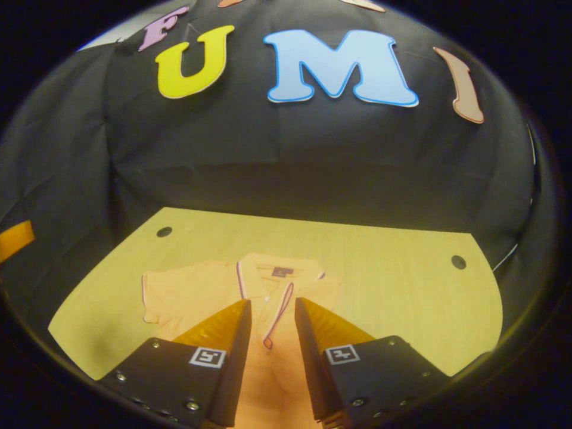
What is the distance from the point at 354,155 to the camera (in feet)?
1.386

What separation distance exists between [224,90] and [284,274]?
539 mm

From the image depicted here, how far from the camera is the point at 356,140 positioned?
402mm

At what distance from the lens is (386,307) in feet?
0.896

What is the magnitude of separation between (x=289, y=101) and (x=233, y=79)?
0.176m

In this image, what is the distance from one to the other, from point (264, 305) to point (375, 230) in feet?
1.229

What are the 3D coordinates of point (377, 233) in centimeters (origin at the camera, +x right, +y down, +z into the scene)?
(25.3, 5.8, 48.2)

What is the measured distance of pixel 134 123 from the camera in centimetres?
47.4

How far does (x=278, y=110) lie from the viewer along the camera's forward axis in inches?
15.88

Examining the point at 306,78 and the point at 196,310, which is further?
the point at 306,78

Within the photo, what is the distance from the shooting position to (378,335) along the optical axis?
0.223 metres

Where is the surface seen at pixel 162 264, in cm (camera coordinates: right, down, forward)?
(-29.3, 13.5, 37.4)

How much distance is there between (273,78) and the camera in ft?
1.171

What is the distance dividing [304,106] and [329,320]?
0.461 metres

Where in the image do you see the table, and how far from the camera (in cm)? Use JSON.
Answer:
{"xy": [395, 280], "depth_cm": 32.8}

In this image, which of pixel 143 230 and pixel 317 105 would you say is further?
pixel 143 230

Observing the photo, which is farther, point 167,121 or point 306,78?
point 167,121

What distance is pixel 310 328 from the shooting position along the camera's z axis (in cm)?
9.7

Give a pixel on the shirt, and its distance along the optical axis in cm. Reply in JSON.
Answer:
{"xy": [246, 286], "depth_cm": 32.5}
